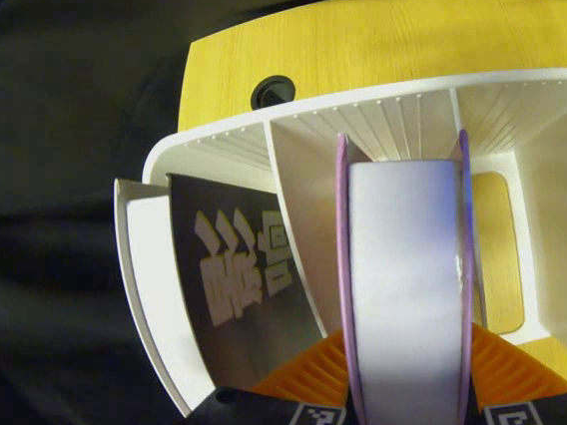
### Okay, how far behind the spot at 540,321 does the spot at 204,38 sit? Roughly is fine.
124 mm

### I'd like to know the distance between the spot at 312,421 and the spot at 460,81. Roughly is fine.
162 mm

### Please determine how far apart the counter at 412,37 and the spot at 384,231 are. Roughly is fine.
301 mm

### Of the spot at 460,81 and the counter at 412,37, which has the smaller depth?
the spot at 460,81

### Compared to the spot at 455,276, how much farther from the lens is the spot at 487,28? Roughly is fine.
158 mm

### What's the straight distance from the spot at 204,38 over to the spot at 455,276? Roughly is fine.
441 mm

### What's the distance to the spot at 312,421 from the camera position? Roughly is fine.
71 mm

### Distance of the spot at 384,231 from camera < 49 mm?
no

